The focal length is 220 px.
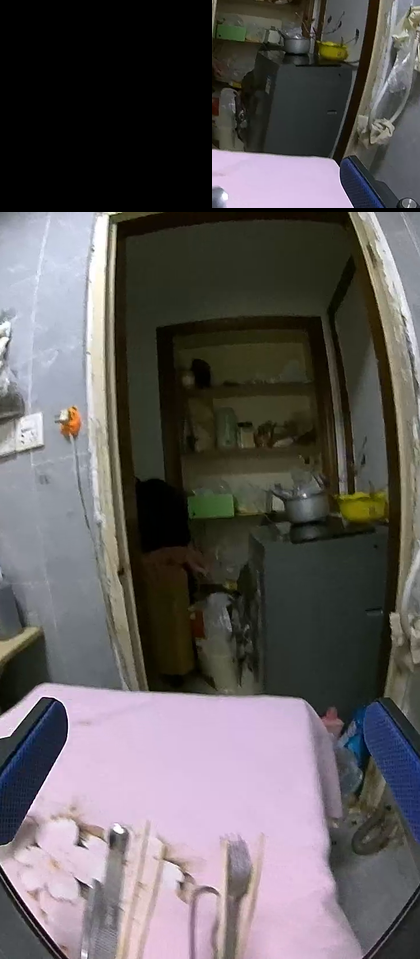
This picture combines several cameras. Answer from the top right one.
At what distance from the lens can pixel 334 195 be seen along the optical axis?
1.518 ft

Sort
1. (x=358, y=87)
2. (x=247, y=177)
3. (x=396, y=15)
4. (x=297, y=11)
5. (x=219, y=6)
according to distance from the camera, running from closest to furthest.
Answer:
(x=247, y=177)
(x=396, y=15)
(x=358, y=87)
(x=219, y=6)
(x=297, y=11)

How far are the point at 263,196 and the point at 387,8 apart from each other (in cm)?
85.9

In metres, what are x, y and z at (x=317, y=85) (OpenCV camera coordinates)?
(0.008, -0.104, 1.266)

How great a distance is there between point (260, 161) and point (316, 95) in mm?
819

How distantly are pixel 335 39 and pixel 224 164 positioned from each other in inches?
55.97

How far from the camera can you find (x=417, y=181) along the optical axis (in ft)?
2.637

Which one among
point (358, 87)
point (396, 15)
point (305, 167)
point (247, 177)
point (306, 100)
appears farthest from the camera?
point (306, 100)

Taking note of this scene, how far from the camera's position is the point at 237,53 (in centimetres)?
187.0

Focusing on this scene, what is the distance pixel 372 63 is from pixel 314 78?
388 millimetres

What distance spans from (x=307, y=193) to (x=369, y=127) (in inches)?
19.86

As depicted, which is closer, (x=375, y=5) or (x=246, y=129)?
(x=375, y=5)

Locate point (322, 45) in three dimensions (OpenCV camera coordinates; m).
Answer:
(0.052, -0.366, 1.390)

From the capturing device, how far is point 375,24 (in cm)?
92.3

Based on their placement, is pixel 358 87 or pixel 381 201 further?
pixel 358 87

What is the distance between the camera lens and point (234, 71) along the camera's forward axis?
186.6cm

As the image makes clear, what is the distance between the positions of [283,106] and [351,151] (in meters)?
0.444

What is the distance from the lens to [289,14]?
2003mm

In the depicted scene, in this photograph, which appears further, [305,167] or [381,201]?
[305,167]

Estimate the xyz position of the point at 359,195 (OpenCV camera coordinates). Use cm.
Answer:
(2.2, 4.1, 9.5)

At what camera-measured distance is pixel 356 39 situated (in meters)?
1.384

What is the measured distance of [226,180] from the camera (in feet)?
1.317

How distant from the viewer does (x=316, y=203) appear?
426 millimetres
